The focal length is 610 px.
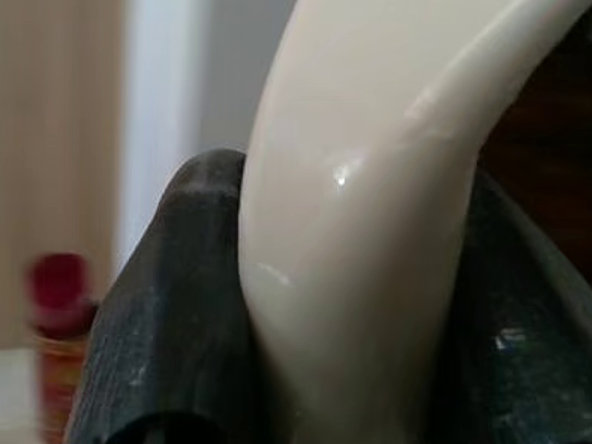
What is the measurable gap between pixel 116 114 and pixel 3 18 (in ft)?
0.662

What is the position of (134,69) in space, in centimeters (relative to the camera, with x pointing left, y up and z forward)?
(20.0, 18.7, 72.5)

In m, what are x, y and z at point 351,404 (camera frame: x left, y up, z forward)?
(-0.005, -0.018, 0.062)

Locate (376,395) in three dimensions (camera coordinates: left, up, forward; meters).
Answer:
(-0.008, -0.017, 0.062)

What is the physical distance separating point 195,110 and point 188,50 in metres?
0.045

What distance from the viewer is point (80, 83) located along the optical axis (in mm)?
853

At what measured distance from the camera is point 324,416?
6.3 centimetres

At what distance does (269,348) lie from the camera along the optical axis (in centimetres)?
6.2

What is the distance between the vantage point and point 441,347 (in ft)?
0.211

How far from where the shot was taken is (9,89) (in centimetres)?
83.0

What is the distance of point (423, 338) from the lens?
61 millimetres

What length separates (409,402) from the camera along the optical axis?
0.066 metres

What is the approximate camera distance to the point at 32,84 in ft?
2.739

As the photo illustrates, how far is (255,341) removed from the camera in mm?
63
